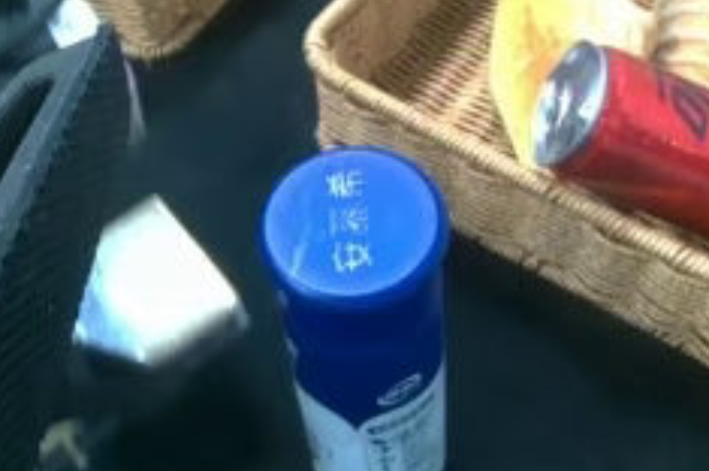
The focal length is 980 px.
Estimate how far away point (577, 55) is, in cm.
38.5
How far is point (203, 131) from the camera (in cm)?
49.1
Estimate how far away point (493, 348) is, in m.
0.41
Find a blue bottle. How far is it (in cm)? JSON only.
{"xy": [366, 318], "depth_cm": 24.9}
